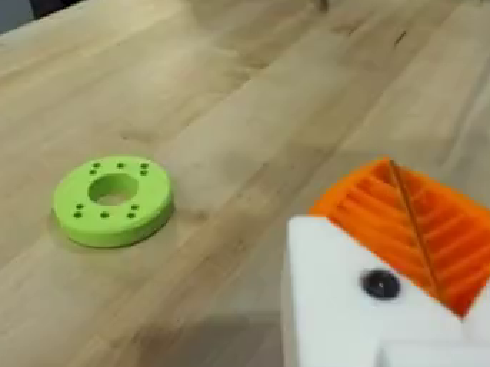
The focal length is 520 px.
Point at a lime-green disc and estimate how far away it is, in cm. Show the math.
Location: (102, 224)
Endpoints: (55, 216), (170, 187)
Size in pixels = √((170 - 55)² + (216 - 187)²) = 119 px
True size ≈ 8.5 cm
Depth = focal length × true size / size in pixels = 520 × 8.5 / 119 = 37.1 cm
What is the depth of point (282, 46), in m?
0.652
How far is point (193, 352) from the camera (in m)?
0.315
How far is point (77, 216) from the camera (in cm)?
38.1
